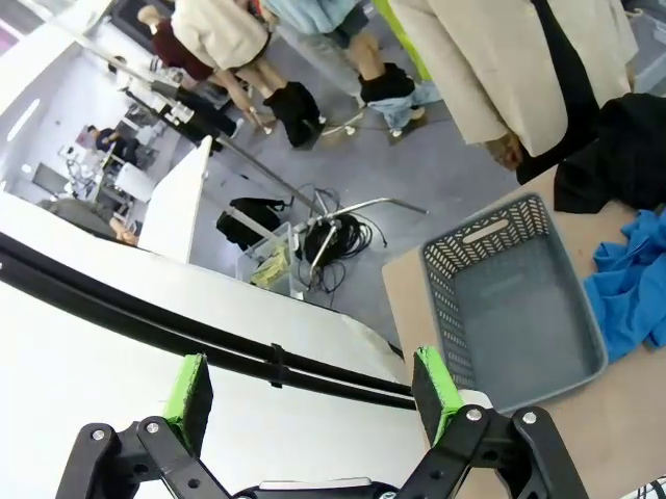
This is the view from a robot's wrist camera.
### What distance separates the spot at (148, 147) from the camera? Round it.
Roughly 16 ft from the viewpoint.

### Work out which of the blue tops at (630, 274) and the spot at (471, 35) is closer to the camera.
The blue tops at (630, 274) is closer to the camera.

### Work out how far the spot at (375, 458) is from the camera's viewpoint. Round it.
I'd estimate 3 ft.

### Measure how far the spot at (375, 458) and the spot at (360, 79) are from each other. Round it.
Estimated: 7 ft.

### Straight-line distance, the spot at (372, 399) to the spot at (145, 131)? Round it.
17 ft

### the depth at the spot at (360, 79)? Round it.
It's roughly 7 ft from the lens.

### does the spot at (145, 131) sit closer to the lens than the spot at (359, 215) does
no

